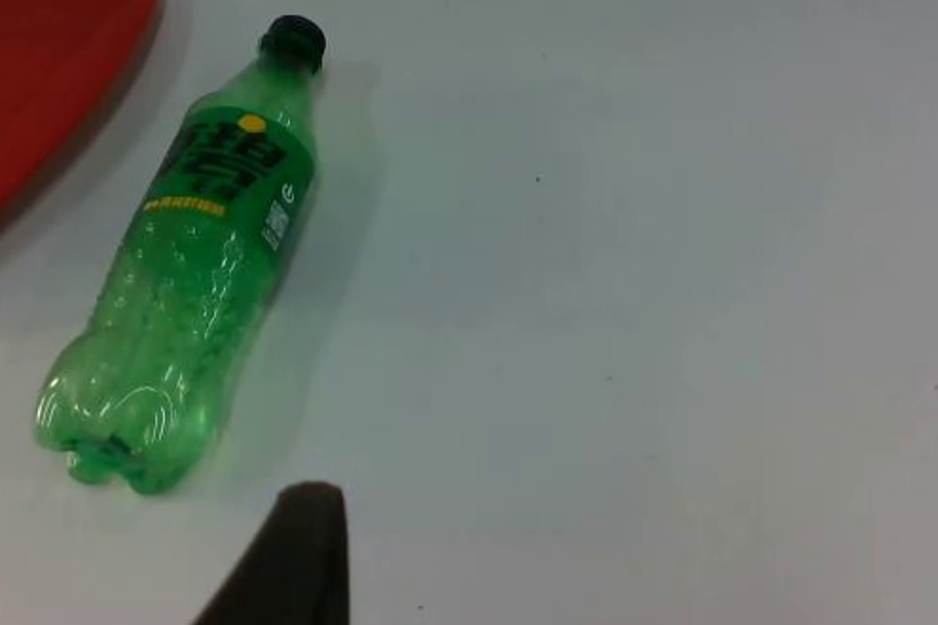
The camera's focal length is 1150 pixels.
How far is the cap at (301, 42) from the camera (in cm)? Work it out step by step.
Real size ~ 2.8 cm
Edge pixels: (270, 28), (323, 52)
Size in the image = sqrt((323 - 270)**2 + (52 - 28)**2) = 58 px
Distance from the camera = focal length * real size / size in the image = 1150 * 2.8 / 58 = 55.5 cm
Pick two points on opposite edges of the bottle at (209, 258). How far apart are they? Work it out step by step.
Real size ~ 6.1 cm
Edge pixels: (133, 218), (270, 291)
Size in the image = sqrt((270 - 133)**2 + (291 - 218)**2) = 155 px
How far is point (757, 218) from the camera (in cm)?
50.9
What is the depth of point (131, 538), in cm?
42.2
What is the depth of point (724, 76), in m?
0.570
